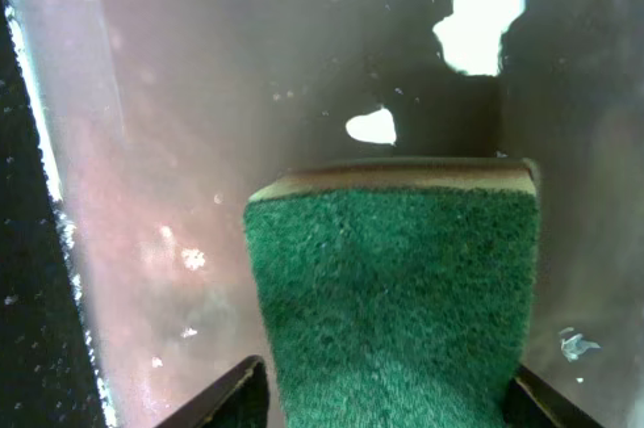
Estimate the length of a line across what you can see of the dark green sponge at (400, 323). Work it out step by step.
Real size ~ 4.9 cm
Endpoints: (265, 325), (525, 323)
Apparent size = sqrt((525 - 265)**2 + (325 - 323)**2) = 260 px
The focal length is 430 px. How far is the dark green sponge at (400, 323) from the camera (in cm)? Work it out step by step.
Distance = focal length * real size / apparent size = 430 * 4.9 / 260 = 8.1 cm
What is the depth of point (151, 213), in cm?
11.3
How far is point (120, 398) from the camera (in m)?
0.134
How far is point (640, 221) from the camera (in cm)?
9.8
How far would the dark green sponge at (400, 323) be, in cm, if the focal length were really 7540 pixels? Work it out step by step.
Distance = focal length * real size / apparent size = 7540 * 4.9 / 260 = 142.1 cm
